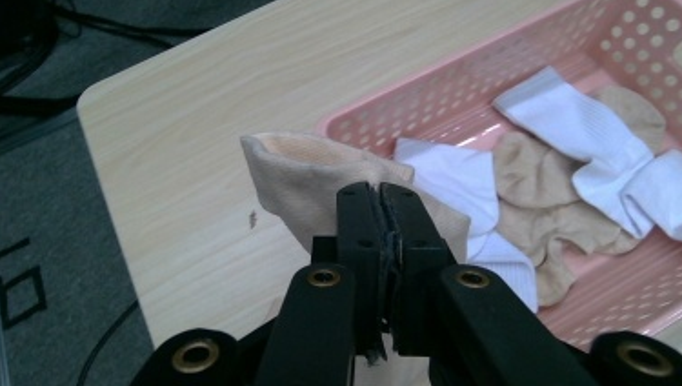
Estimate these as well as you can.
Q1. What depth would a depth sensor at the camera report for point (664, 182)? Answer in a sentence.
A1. Point (664, 182) sits about 311 millimeters away.

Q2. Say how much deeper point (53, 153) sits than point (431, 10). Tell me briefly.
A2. By about 716 millimeters.

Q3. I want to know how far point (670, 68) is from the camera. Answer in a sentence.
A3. It's 317 millimeters away.

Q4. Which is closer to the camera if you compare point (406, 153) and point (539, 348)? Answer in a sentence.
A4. Point (539, 348) sits closer.

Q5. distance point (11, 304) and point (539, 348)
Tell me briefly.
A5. 1274 millimeters

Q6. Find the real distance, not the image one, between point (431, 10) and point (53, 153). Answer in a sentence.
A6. That's roughly 1173 millimeters.

